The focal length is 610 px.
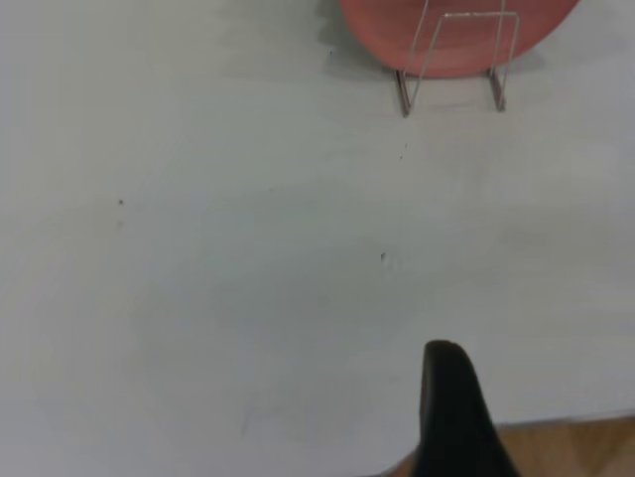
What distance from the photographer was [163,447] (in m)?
0.404

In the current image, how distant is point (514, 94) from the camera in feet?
1.776

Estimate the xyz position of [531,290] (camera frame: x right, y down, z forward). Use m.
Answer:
(0.155, 0.034, 0.456)

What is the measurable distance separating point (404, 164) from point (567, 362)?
0.650 feet

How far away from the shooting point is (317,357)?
1.419 ft

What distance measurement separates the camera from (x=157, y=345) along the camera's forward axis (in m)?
0.437

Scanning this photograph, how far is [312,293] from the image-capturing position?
1.492 feet

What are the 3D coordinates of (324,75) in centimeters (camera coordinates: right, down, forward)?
(0.1, -15.5, 55.3)

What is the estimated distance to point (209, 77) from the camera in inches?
21.71

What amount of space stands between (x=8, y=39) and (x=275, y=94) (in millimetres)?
260

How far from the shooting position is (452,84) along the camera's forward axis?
54.7 cm

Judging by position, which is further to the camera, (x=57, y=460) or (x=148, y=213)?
(x=148, y=213)

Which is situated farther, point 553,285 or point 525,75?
point 525,75

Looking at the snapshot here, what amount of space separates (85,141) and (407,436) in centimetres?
49.2

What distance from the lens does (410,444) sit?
0.090 metres

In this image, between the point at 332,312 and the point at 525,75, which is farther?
the point at 525,75

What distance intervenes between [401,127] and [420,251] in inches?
4.74

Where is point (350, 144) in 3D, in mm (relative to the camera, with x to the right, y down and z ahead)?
(23, -86, 518)

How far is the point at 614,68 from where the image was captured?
55.5 centimetres

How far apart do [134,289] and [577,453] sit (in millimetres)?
331

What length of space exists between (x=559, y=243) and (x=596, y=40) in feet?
0.736
